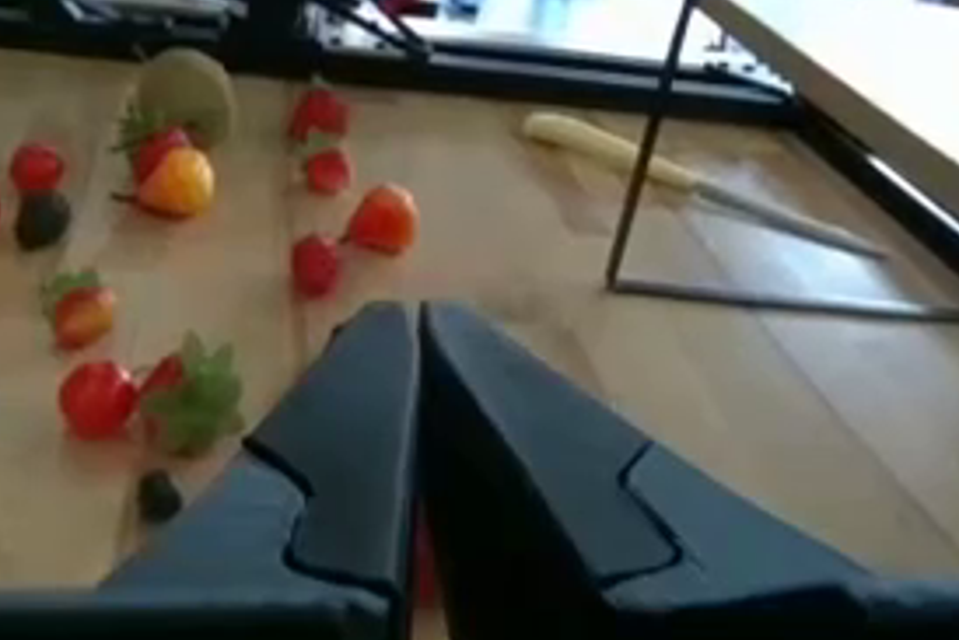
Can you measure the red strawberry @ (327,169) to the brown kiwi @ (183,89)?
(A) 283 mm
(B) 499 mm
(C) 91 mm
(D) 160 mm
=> C
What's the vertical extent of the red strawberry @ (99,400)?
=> 19 mm
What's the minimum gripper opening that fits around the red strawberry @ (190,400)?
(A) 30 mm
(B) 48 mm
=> A
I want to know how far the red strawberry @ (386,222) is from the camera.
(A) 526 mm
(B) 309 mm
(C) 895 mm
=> A
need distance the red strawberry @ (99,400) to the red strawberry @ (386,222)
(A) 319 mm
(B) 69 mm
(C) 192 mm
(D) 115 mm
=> C
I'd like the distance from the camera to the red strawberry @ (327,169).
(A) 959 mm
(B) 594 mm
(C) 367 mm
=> B
